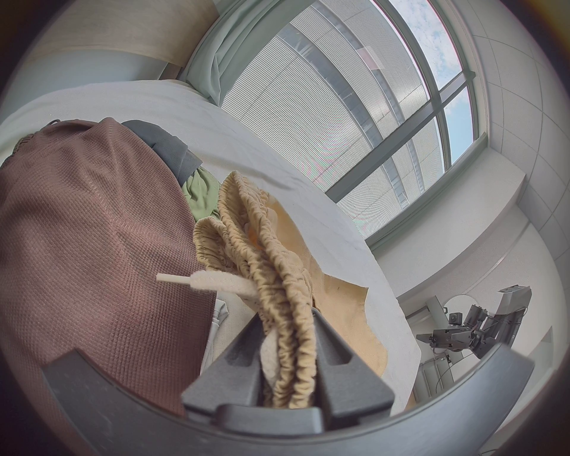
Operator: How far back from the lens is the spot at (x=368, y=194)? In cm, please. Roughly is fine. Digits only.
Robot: 155
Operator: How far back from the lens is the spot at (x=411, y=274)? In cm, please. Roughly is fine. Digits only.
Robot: 152
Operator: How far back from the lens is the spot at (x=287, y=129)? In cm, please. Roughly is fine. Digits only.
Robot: 103
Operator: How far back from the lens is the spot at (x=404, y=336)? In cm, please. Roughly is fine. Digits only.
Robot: 55
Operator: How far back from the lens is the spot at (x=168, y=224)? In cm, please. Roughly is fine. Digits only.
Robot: 13
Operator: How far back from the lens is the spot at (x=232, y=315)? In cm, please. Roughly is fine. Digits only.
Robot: 16
